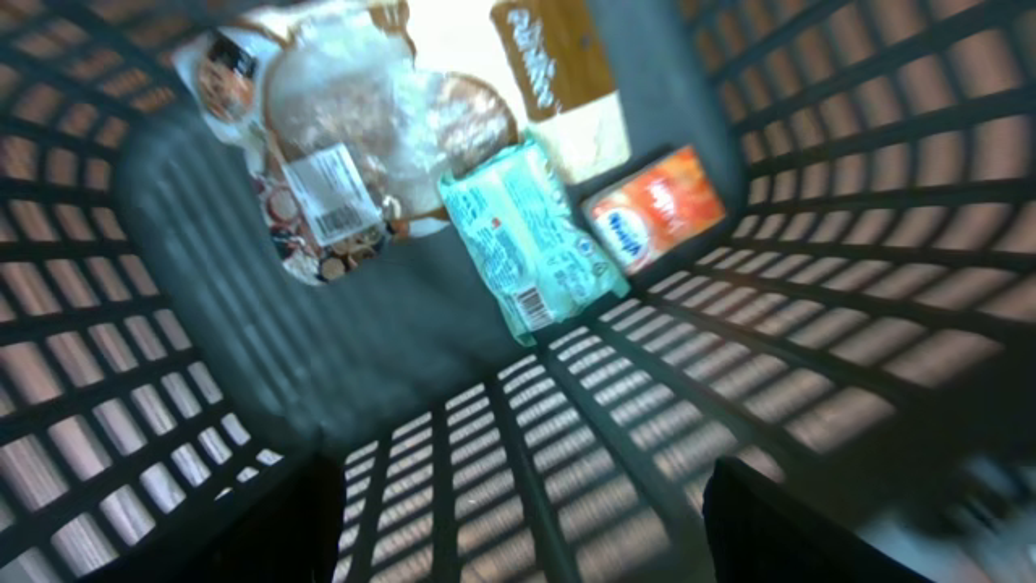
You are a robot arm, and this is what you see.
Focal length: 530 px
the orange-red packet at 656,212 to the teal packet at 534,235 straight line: 0.08 meters
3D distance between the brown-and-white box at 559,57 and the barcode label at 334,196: 0.16 meters
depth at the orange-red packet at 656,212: 0.33 meters
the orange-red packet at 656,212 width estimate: 0.05 meters
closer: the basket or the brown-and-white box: The basket
